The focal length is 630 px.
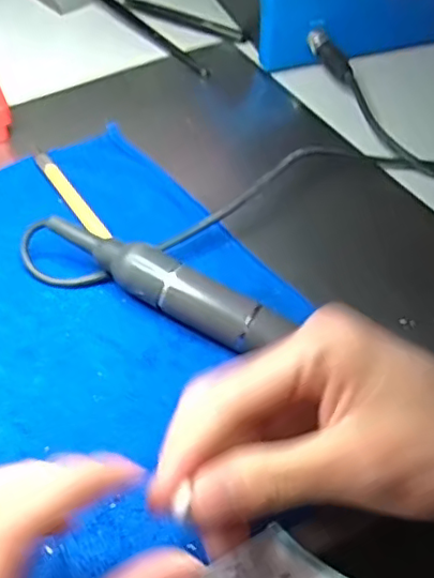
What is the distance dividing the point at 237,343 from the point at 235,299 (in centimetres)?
2.2

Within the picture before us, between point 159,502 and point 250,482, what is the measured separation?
0.032 meters

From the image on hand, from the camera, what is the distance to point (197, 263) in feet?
1.231

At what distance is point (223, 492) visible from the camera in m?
0.207

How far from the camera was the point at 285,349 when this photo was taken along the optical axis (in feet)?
0.750

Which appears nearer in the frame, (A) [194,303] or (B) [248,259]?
(A) [194,303]

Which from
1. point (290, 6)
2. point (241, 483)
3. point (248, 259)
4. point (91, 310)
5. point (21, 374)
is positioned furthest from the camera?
point (290, 6)

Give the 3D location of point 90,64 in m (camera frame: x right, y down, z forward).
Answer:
(-0.103, -0.178, 0.527)

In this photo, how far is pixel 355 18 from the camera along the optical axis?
0.515 meters

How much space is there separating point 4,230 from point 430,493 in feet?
0.898

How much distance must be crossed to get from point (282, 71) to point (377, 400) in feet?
1.160

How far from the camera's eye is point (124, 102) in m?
0.478

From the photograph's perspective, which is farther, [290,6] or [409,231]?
[290,6]

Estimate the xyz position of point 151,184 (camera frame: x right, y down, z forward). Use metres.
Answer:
(-0.042, -0.065, 0.408)

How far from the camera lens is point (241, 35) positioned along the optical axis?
537 millimetres

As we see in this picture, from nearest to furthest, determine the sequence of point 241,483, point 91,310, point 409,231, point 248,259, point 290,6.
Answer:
point 241,483 → point 91,310 → point 248,259 → point 409,231 → point 290,6

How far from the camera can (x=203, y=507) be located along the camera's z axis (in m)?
0.205

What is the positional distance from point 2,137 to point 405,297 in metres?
0.277

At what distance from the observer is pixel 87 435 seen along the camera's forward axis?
11.42 inches

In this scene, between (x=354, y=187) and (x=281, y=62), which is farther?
(x=281, y=62)

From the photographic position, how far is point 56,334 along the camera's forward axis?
32.5 cm

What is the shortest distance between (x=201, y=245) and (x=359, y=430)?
7.40 inches

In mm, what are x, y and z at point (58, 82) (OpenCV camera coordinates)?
(-128, -164, 522)
